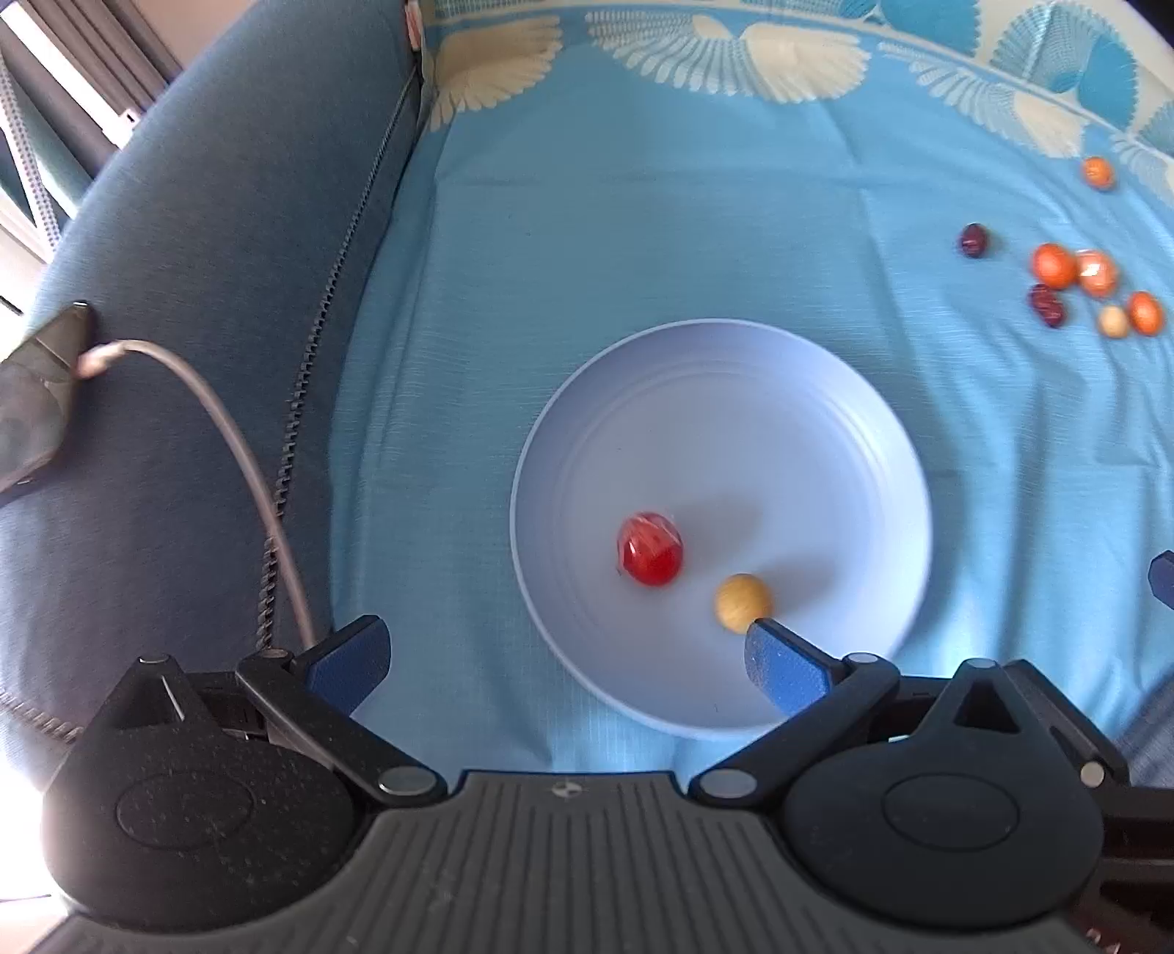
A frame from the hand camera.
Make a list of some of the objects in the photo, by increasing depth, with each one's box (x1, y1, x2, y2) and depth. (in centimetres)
- yellow ball: [714, 574, 773, 636], 22.9 cm
- red wrapped candy: [617, 511, 683, 587], 23.2 cm
- light blue plate: [511, 320, 931, 738], 25.7 cm

